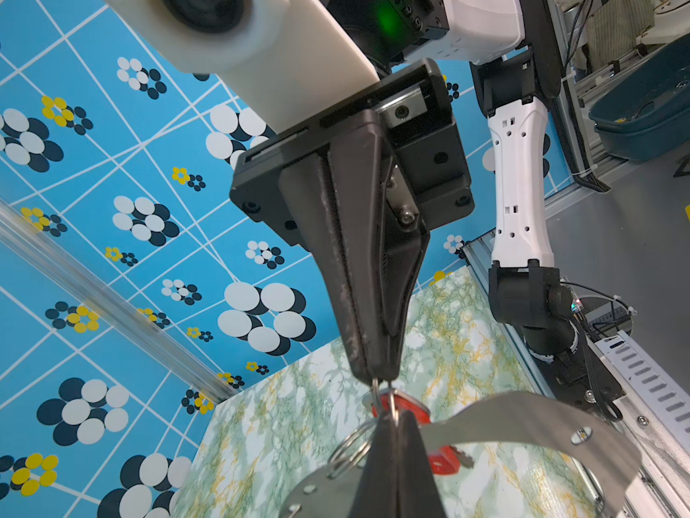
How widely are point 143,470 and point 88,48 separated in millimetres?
713

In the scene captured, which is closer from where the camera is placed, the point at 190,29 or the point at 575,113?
the point at 190,29

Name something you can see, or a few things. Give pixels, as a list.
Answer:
- red key tag [441,460]
- plate [534,424]
- thin wire ring [385,399]

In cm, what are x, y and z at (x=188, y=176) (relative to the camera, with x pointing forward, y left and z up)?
(65.0, 29.1, 15.0)

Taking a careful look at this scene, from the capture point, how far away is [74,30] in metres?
0.546

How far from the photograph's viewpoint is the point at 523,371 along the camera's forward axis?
41.9 centimetres

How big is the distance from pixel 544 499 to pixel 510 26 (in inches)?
18.43

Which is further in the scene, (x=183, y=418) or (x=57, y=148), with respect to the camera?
(x=183, y=418)

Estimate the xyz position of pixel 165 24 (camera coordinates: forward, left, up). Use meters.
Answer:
(0.087, 0.045, 0.057)

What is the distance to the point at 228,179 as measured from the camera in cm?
64.9

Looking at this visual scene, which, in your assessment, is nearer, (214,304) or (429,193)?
(429,193)

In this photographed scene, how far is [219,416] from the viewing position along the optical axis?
81.6cm

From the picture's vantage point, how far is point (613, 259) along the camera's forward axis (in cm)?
43.6

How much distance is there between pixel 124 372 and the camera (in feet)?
2.485

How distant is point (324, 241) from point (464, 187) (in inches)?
3.00

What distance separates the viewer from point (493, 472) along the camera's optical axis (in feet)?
1.181

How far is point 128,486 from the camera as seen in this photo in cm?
67.9

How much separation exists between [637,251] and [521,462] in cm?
34.3
